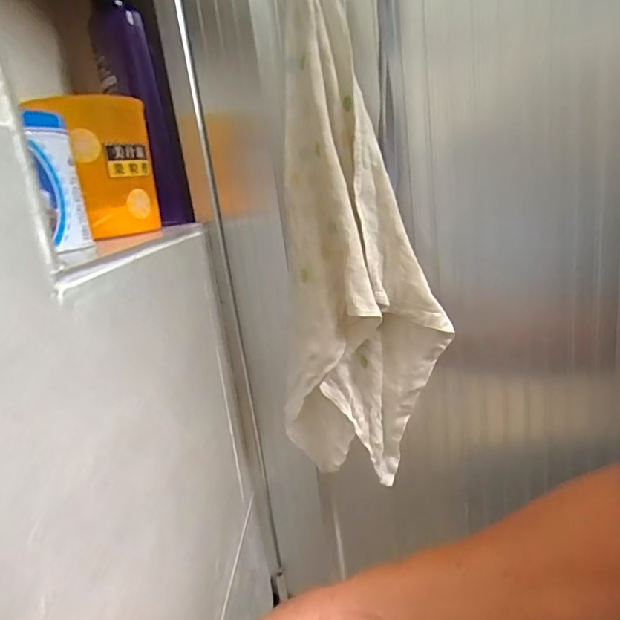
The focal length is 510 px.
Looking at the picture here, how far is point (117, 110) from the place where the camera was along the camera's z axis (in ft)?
1.499

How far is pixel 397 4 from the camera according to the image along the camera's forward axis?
49.3 centimetres

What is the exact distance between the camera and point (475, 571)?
1.070 feet

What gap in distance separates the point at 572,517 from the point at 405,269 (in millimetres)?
239

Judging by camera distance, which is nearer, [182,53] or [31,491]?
[31,491]

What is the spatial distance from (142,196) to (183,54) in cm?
17.5

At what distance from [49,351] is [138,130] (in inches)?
11.52

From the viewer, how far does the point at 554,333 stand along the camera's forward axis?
69.1cm

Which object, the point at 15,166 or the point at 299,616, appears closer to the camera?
the point at 15,166

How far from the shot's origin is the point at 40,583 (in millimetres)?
215

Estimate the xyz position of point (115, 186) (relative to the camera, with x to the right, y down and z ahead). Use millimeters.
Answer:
(-167, -107, 455)

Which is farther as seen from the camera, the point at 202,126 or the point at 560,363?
the point at 560,363

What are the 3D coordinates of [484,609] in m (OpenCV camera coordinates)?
(0.113, 0.193, 0.316)

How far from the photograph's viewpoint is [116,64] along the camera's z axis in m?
0.520

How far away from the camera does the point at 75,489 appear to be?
0.250 metres

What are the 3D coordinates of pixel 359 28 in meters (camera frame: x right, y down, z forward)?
(0.053, -0.290, 0.529)

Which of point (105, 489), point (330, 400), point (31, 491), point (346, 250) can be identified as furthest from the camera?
point (330, 400)

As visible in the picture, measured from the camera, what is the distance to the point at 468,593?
320 mm

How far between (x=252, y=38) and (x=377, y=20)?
0.126 meters

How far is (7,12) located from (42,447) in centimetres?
56.6

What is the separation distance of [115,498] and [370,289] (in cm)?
25.4

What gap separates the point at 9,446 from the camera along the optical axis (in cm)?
21.1

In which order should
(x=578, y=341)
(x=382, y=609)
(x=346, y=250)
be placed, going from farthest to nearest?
(x=578, y=341), (x=346, y=250), (x=382, y=609)
